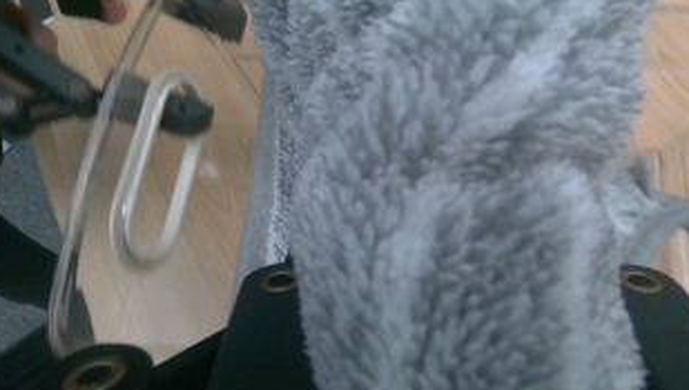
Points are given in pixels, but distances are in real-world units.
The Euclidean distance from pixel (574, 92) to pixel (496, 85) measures 1.0 cm.
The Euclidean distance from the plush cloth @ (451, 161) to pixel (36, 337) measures 54.6 cm.
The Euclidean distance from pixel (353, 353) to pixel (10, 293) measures 54.2 cm.
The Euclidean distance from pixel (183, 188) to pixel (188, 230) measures 2.9 cm.
